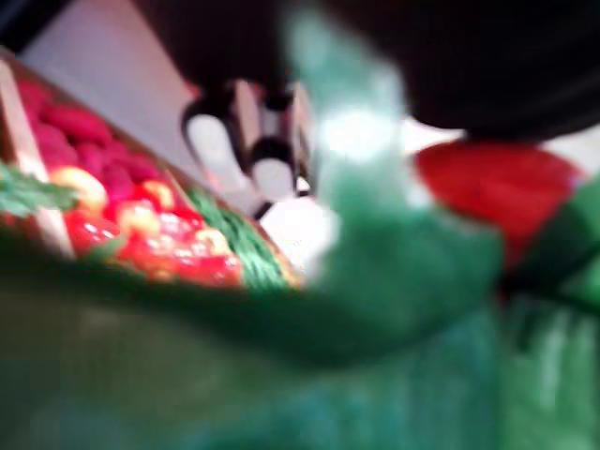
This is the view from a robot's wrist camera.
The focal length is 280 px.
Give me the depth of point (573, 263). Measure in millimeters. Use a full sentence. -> The camera is separated from point (573, 263) by 91 mm.
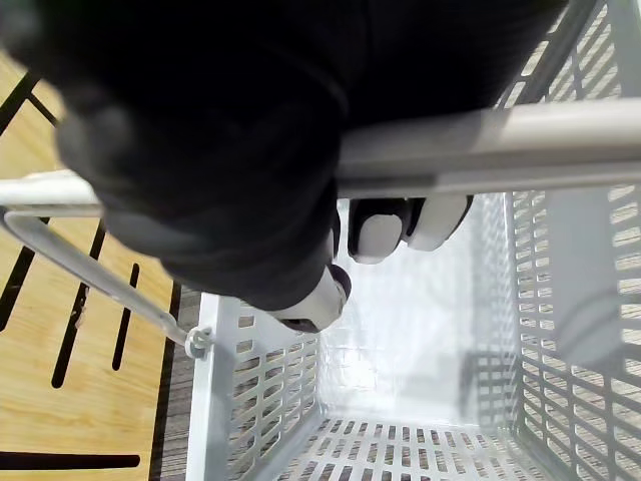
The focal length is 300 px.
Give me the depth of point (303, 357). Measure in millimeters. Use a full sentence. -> The camera is separated from point (303, 357) by 307 mm.
